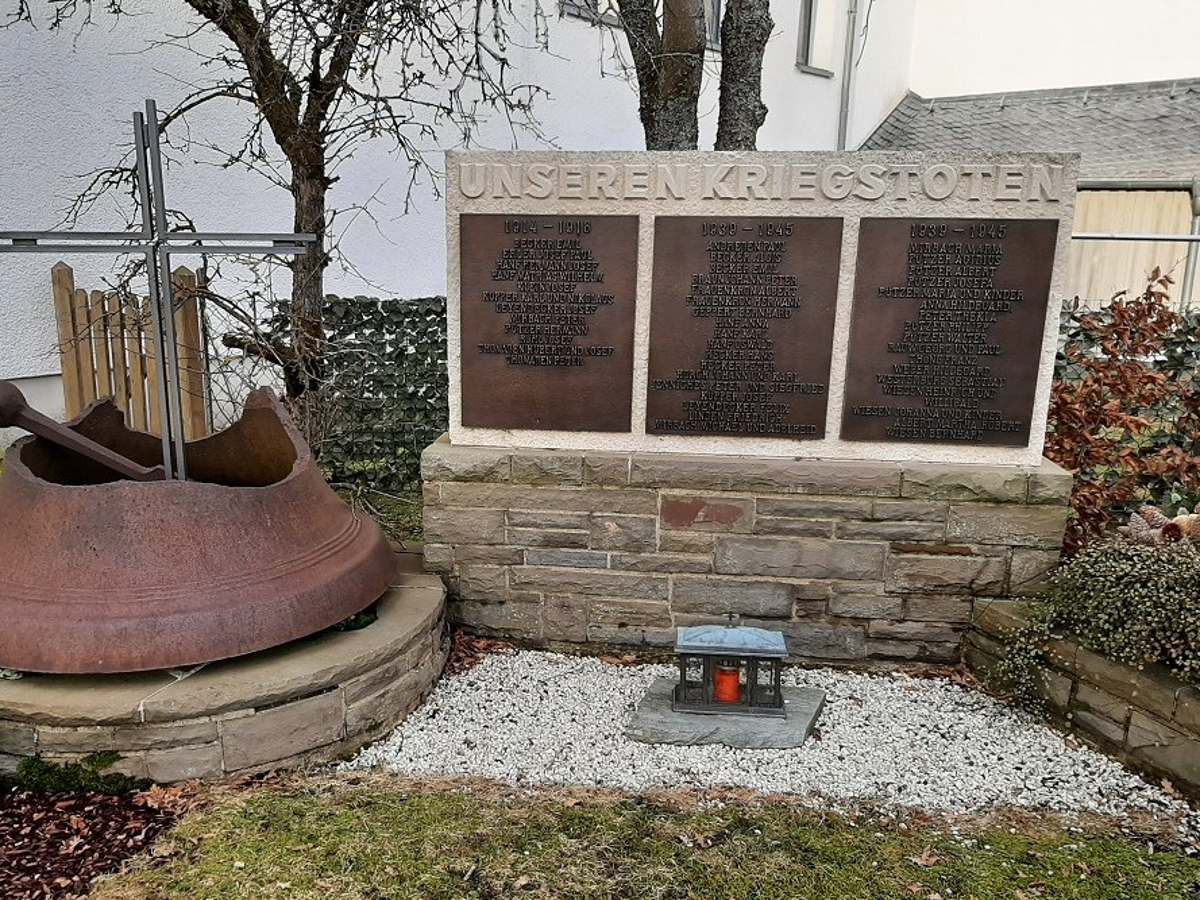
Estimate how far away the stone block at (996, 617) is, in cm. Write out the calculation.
Endpoints: (970, 619), (1027, 619)
Physical span ≈ 24.7 cm
Apparent span = 1027 − 970 = 57 px
Focal length ≈ 900 px
Distance = focal length × physical span ÷ apparent span = 900 × 24.7 ÷ 57 = 390.0 cm
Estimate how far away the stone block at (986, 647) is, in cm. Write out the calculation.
Endpoints: (961, 649), (1007, 649)
Physical span ≈ 20.1 cm
Apparent span = 1007 − 961 = 46 px
Distance = focal length × physical span ÷ apparent span = 900 × 20.1 ÷ 46 = 393.3 cm
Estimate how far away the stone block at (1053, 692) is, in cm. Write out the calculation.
Endpoints: (1050, 668), (1050, 707)
Physical span ≈ 15.6 cm
Apparent span = 707 − 668 = 39 px
Distance = focal length × physical span ÷ apparent span = 900 × 15.6 ÷ 39 = 360.0 cm
